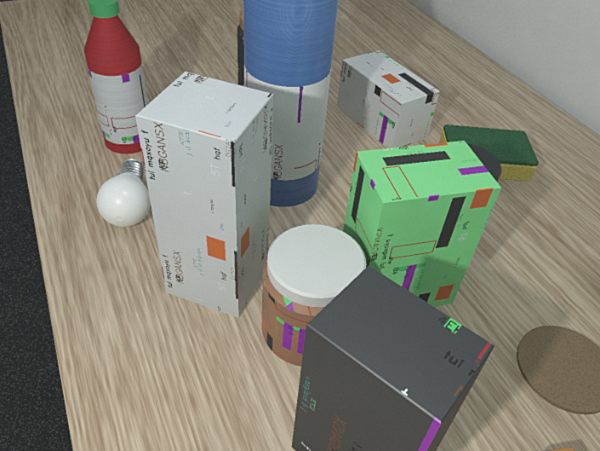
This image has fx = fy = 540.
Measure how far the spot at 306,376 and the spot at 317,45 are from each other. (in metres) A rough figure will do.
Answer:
0.30
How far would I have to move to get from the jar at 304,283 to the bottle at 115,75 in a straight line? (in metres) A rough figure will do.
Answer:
0.35
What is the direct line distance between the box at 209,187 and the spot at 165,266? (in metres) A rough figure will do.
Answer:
0.12
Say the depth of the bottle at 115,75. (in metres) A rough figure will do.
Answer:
0.60
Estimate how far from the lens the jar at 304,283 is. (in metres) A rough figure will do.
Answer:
0.41
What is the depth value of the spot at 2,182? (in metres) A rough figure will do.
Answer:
1.89
